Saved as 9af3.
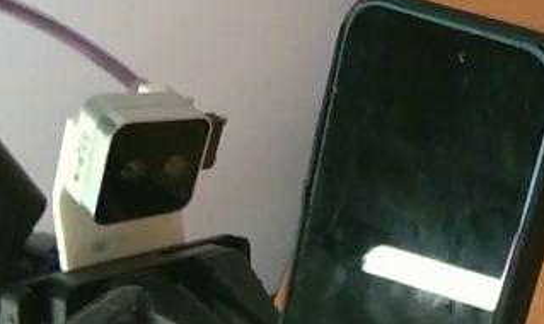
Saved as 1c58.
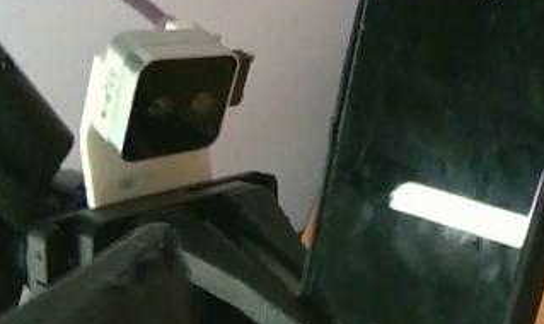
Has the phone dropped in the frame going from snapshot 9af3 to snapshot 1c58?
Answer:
no
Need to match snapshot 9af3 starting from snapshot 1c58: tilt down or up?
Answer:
up
